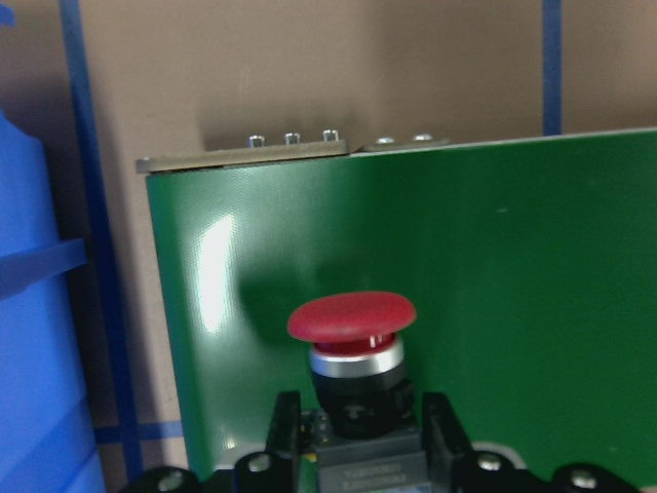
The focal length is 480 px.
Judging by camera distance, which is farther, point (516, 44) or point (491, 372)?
point (516, 44)

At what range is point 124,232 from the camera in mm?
251

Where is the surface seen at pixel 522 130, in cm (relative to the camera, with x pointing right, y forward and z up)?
(10.0, 25.0, 6.2)

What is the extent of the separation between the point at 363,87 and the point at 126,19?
4.82 inches

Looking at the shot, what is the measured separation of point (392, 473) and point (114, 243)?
0.201 m

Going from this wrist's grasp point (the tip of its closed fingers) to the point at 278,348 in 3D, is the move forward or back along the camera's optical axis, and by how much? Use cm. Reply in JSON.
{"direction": "forward", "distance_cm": 3.1}

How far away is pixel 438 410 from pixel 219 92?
18.6 cm

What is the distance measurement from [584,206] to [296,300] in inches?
4.72

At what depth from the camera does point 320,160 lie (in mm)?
181

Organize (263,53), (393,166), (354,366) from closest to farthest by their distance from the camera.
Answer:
(354,366) < (393,166) < (263,53)

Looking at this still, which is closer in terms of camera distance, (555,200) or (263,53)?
(555,200)

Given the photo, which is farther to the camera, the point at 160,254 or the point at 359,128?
the point at 359,128

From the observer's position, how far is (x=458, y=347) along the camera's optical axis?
19.4 centimetres

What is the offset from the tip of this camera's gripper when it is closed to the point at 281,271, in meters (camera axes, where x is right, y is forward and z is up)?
(-0.032, 0.027, 0.048)

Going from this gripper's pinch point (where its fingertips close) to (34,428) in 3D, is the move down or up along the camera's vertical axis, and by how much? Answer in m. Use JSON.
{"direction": "down", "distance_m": 0.022}

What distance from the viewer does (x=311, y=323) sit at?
0.150m

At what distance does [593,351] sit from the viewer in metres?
0.197

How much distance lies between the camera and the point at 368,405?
14.2 centimetres

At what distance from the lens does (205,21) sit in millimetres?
237

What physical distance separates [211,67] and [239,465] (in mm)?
197

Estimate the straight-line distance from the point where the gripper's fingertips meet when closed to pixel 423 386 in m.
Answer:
0.044

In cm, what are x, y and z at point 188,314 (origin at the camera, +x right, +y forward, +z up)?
(-5.6, 18.8, -2.6)

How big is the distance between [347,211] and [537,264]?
0.079 m

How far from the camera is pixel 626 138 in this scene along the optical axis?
0.185 m

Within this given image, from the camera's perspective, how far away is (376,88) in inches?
9.63

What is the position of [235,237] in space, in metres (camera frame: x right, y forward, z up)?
(-0.037, 0.184, 0.004)

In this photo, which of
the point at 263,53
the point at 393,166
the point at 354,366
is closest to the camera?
the point at 354,366
